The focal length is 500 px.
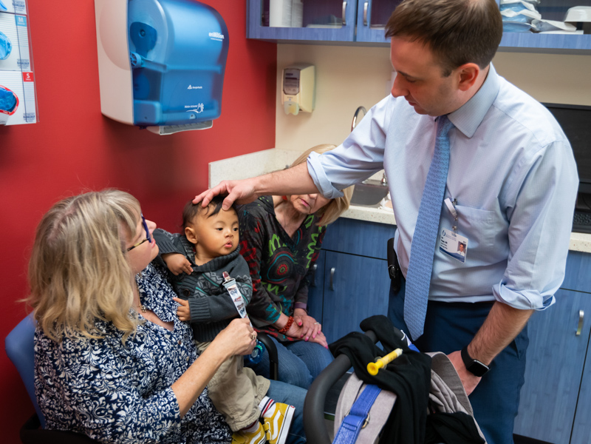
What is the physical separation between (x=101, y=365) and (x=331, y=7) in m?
2.06

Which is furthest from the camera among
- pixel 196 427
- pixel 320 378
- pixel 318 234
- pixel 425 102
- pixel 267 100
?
pixel 267 100

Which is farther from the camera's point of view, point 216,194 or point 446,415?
point 216,194

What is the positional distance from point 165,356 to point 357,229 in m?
1.35

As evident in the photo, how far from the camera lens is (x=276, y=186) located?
5.52ft

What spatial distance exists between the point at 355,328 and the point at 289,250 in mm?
829

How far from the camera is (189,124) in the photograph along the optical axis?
189cm

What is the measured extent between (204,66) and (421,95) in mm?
885

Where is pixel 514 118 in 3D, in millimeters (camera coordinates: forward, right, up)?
(1224, 532, 250)

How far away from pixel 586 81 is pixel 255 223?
5.93ft

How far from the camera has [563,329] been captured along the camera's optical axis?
225 cm

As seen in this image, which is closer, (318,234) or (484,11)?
(484,11)

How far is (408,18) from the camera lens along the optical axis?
1.12 metres

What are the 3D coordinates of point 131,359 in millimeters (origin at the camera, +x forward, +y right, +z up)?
(1227, -398, -334)

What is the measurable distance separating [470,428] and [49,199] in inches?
52.8

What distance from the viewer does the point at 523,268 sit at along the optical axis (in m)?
1.21

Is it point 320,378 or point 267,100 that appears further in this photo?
point 267,100

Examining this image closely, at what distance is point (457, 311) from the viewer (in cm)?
142

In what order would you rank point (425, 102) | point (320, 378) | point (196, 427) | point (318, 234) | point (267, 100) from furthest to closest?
point (267, 100) > point (318, 234) > point (196, 427) > point (425, 102) > point (320, 378)

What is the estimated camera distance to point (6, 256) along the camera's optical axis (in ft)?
4.77

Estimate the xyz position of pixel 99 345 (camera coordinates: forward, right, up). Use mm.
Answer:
(1156, -450, -284)

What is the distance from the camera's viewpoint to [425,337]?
1.51 metres

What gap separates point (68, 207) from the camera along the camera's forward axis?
1204 mm
